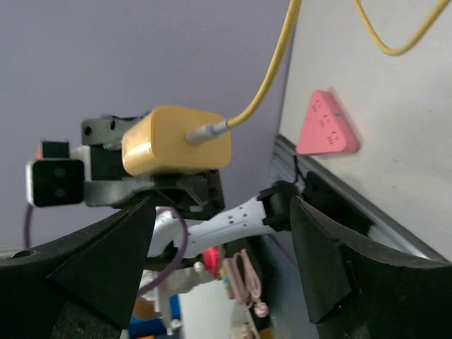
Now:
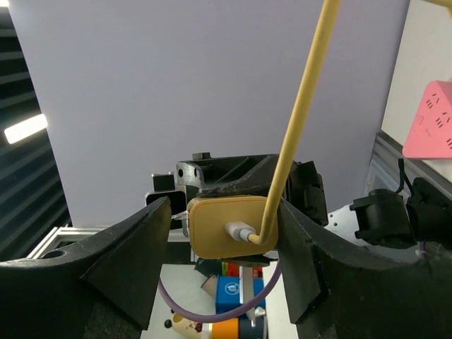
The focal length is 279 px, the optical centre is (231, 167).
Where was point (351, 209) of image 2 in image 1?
[258, 200]
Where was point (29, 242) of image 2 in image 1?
out of view
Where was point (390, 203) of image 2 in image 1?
[289, 192]
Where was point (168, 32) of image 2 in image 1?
[67, 23]
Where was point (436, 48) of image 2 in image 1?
[317, 64]
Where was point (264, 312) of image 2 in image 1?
[180, 324]
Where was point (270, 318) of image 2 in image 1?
[186, 328]
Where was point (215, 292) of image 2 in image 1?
hidden
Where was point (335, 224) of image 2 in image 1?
[245, 214]
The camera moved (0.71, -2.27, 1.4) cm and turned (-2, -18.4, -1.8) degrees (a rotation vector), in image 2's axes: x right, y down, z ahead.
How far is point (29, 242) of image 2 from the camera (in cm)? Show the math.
Same point in image 1: out of view, so can't triangulate
Estimated depth ≈ 247.4 cm
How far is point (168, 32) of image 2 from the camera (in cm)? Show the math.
Same point in image 1: (67, 23)
Lens distortion: small
Without the rotation = (67, 23) rotated by (2, 18.4, 1.8) degrees = (174, 25)
Shift in y = 25 - 32 = -7 px, too small to triangulate
Estimated depth ≈ 60.7 cm
